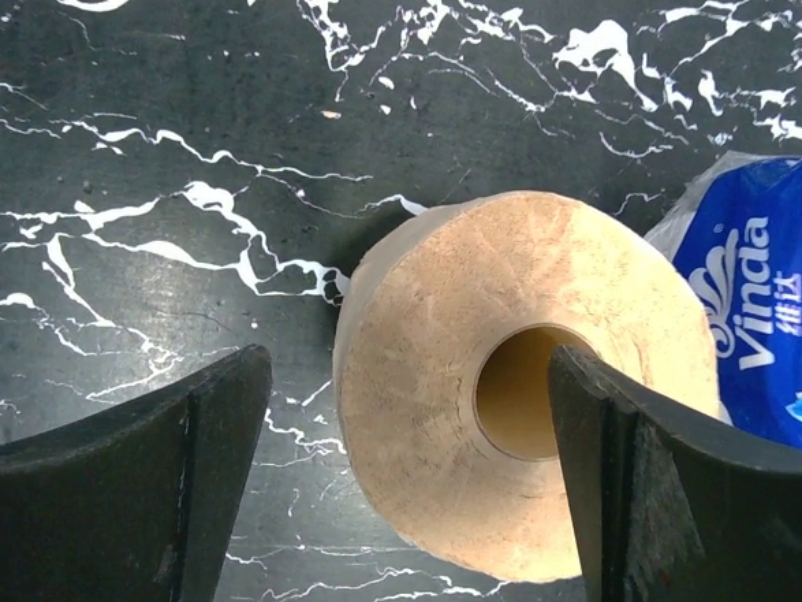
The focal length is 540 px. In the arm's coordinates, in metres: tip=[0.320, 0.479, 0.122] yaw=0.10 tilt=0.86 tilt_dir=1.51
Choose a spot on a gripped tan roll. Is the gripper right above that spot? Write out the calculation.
Gripped tan roll: pixel (459, 304)
Going straight down, the gripper lands at: (409, 355)
Gap right in the image ≈ 0.013 m
Gap up in the image ≈ 0.015 m
Image right, in the arm's axes = (cos(yaw), sin(yaw)) = (cos(0.10), sin(0.10)) = (0.995, 0.100)
Image up, in the arm's axes = (-sin(yaw), cos(yaw)) = (-0.100, 0.995)
Move = gap right × image right + gap up × image up = 0.013 × (0.995, 0.100) + 0.015 × (-0.100, 0.995) = (0.011, 0.016) m
Target = tip + move = (0.320, 0.479) + (0.011, 0.016) = (0.331, 0.495) m
Distance to move = √(0.011² + 0.016²) = 0.019 m
Lined up (within 0.02 m)? 0.019 < 0.02, so yes
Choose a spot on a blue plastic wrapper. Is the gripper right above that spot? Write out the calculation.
Blue plastic wrapper: pixel (769, 236)
Going straight down, the gripper lands at: (409, 355)
Gap right in the image ≈ 0.116 m
Gap up in the image ≈ 0.035 m
Image right, in the arm's axes = (cos(yaw), sin(yaw)) = (cos(0.10), sin(0.10)) = (0.995, 0.100)
Image up, in the arm's axes = (-sin(yaw), cos(yaw)) = (-0.100, 0.995)
Move = gap right × image right + gap up × image up = 0.116 × (0.995, 0.100) + 0.035 × (-0.100, 0.995) = (0.112, 0.046) m
Target = tip + move = (0.320, 0.479) + (0.112, 0.046) = (0.432, 0.525) m
Distance to move = √(0.112² + 0.046²) = 0.121 m
Lined up (within 0.02 m)? 0.121 ≥ 0.02, so no
